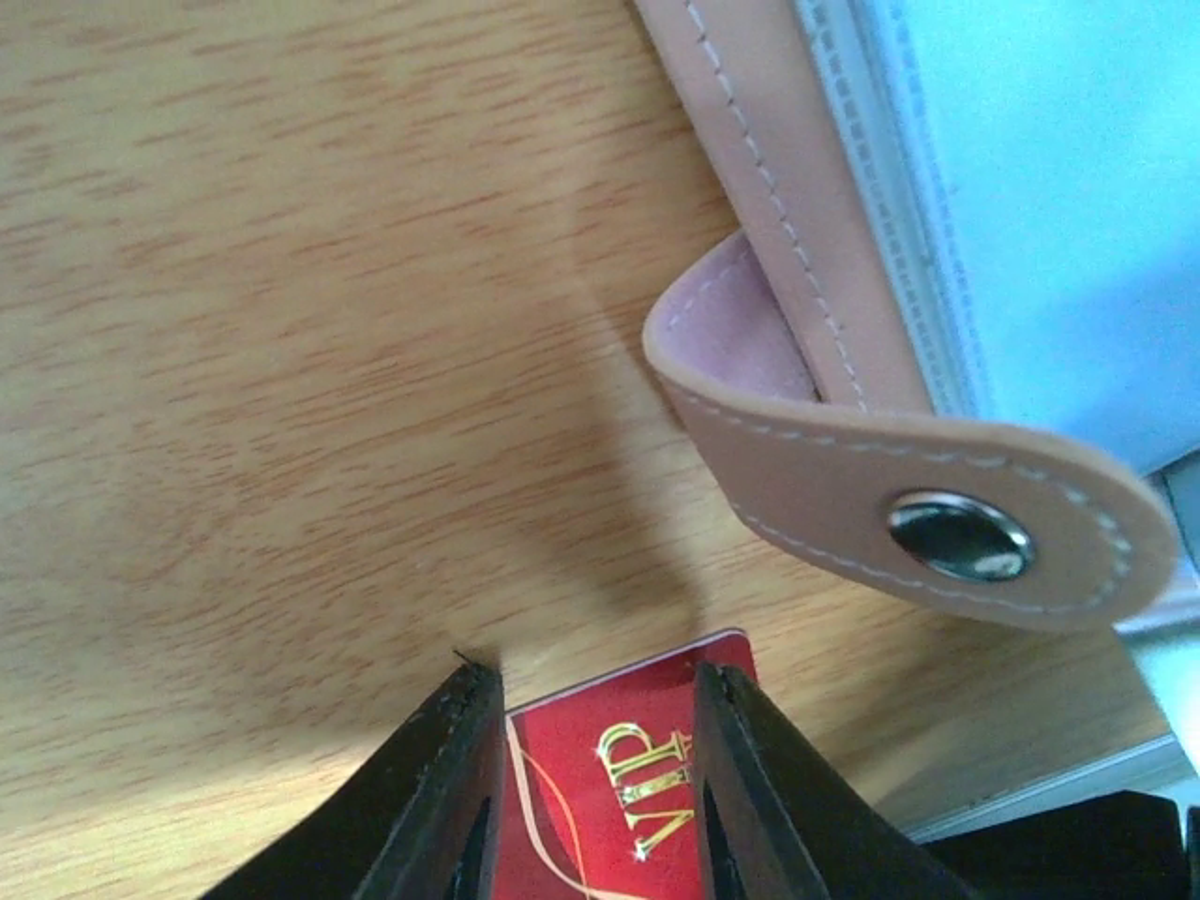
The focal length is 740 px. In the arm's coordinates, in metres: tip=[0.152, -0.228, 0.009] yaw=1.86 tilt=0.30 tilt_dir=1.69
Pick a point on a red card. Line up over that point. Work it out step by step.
Red card: pixel (597, 816)
Where the gripper would land: (592, 686)
Gap right in the picture ≈ 0.000 m
Gap up in the picture ≈ -0.026 m
Picture right, in the arm's axes = (cos(yaw), sin(yaw)) = (cos(1.86), sin(1.86)) = (-0.285, 0.958)
Picture up, in the arm's axes = (-sin(yaw), cos(yaw)) = (-0.958, -0.285)
Move = gap right × picture right + gap up × picture up = 0.000 × (-0.285, 0.958) + (-0.026) × (-0.958, -0.285) = (0.025, 0.007) m
New position = tip + move = (0.152, -0.228) + (0.025, 0.007) = (0.177, -0.221) m
Length of the move = √(0.025² + 0.007²) = 0.026 m
Already lined up (within 0.02 m)? 0.026 ≥ 0.02, so no
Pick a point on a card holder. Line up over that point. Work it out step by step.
Card holder: pixel (827, 366)
Where the gripper would land: (592, 686)
Gap right in the picture ≈ 0.025 m
Gap up in the picture ≈ 0.045 m
Picture right, in the arm's axes = (cos(yaw), sin(yaw)) = (cos(1.86), sin(1.86)) = (-0.285, 0.958)
Picture up, in the arm's axes = (-sin(yaw), cos(yaw)) = (-0.958, -0.285)
Move = gap right × picture right + gap up × picture up = 0.025 × (-0.285, 0.958) + 0.045 × (-0.958, -0.285) = (-0.050, 0.011) m
New position = tip + move = (0.152, -0.228) + (-0.050, 0.011) = (0.102, -0.217) m
Length of the move = √((-0.050)² + 0.011²) = 0.051 m
Already lined up (within 0.02 m)? 0.051 ≥ 0.02, so no
